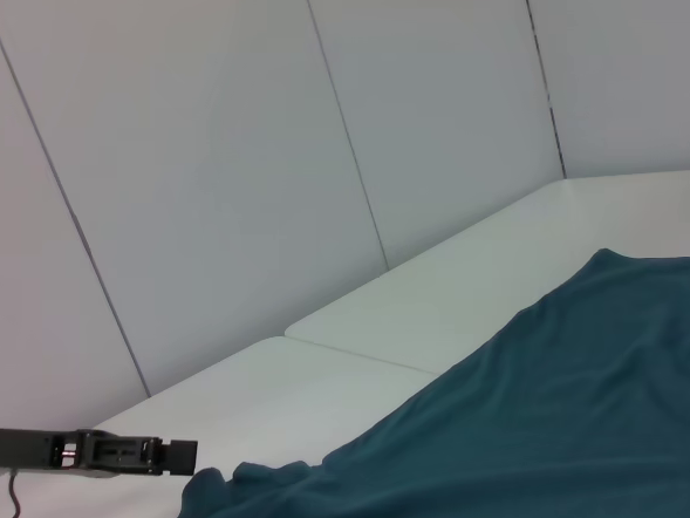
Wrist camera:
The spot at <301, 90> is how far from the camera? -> 95.8 cm
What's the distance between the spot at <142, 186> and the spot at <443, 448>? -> 50.6 cm
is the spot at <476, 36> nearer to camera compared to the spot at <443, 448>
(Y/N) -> N
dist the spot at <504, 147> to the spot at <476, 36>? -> 17.8 cm
